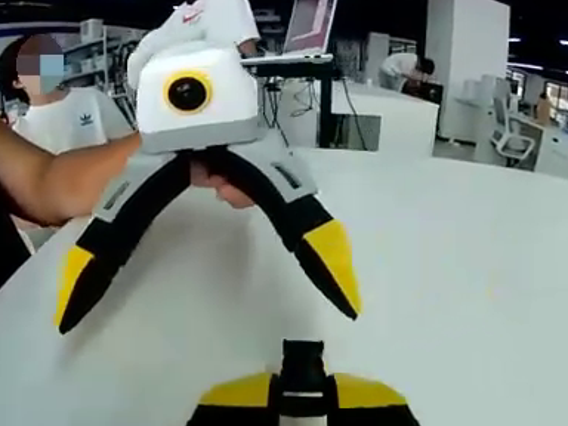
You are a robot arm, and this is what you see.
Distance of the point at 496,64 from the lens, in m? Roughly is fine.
3.51 m.
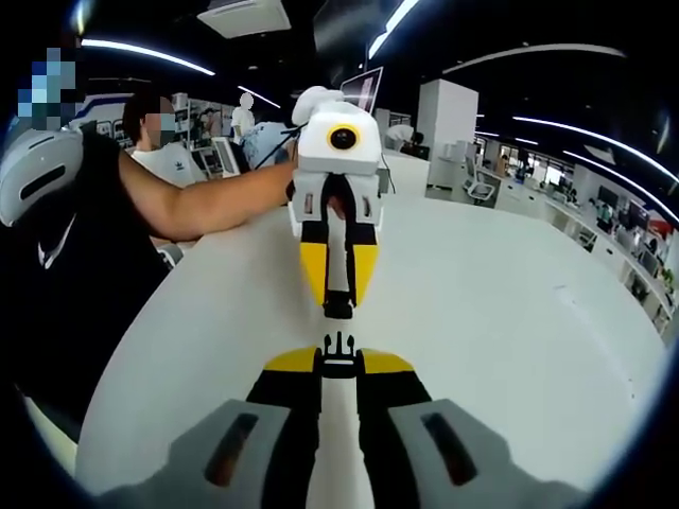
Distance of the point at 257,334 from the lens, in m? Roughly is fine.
0.17 m.
